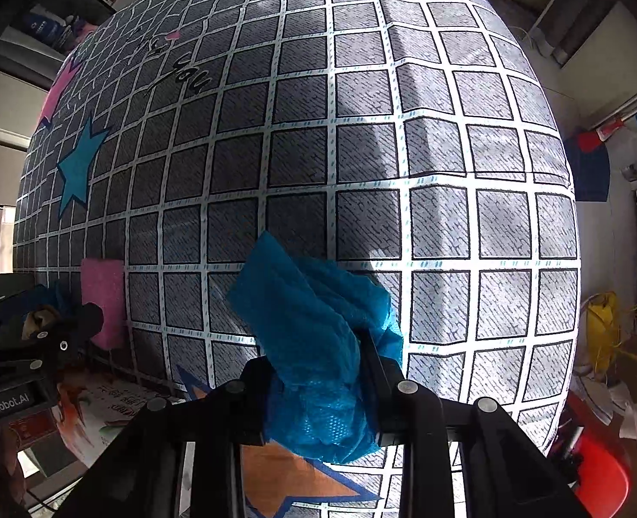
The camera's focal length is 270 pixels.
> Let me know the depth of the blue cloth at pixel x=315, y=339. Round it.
The blue cloth at pixel x=315, y=339 sits about 3 in away.
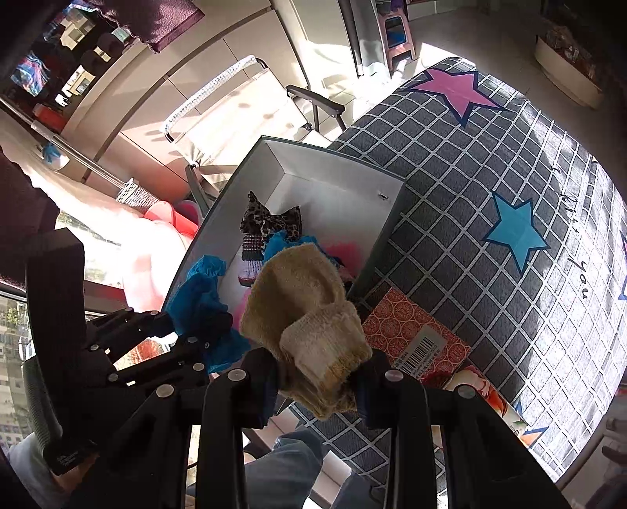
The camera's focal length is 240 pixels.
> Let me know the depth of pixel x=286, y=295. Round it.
Pixel x=286, y=295 sits about 4 in away.
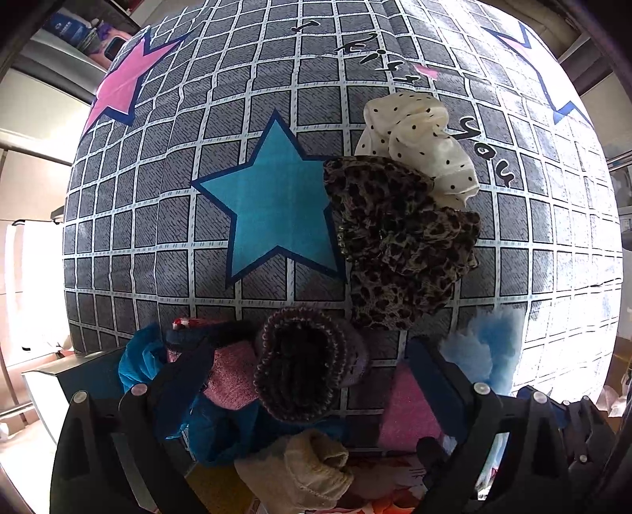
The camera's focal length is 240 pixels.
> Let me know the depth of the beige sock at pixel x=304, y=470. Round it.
The beige sock at pixel x=304, y=470 sits about 4 in away.
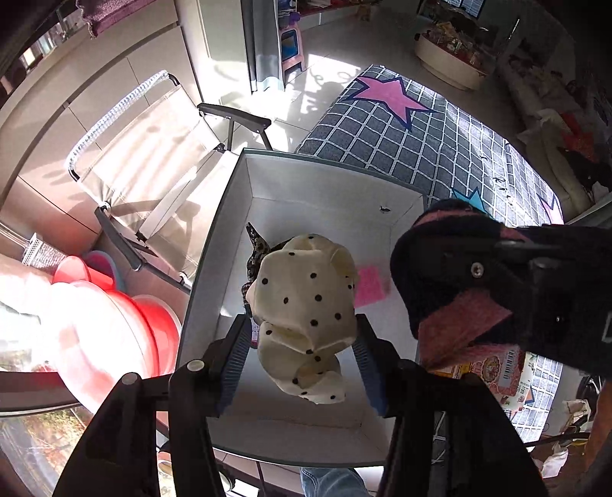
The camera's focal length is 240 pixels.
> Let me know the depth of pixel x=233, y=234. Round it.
Pixel x=233, y=234 sits about 10 in away.
